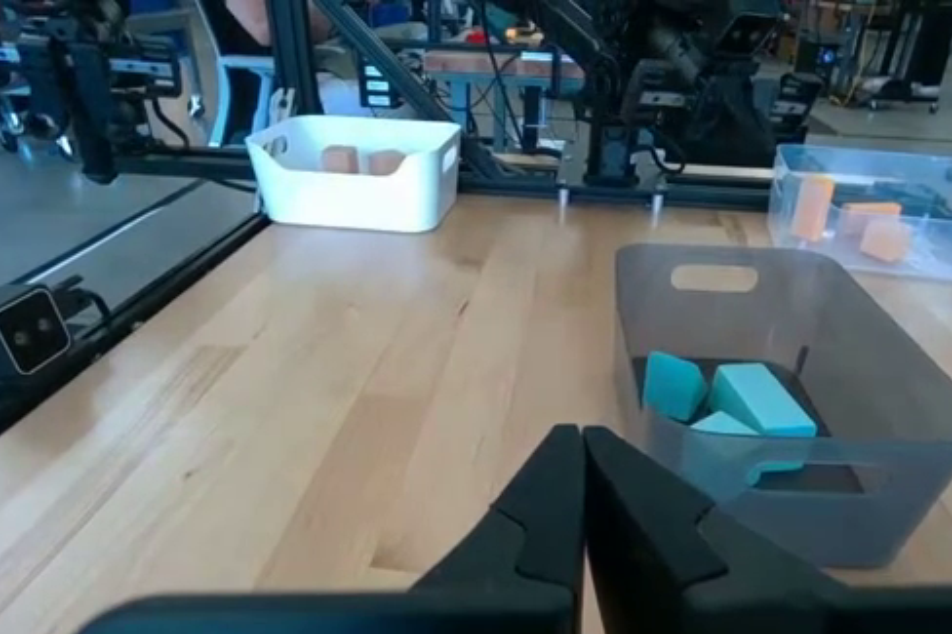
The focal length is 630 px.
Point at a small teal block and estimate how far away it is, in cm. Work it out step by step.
Pixel: (675, 389)
Edges: (645, 377), (703, 398)
Size in the image = √((703 - 645)² + (398 - 377)²) = 62 px
True size ≈ 3.9 cm
Depth = focal length × true size / size in the image = 630 × 3.9 / 62 = 39.6 cm
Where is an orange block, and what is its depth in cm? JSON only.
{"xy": [810, 217], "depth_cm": 58.9}
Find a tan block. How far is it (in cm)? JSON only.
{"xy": [338, 155], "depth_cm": 66.9}
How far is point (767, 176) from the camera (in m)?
0.78
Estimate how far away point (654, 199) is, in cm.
72.8
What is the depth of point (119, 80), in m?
0.75
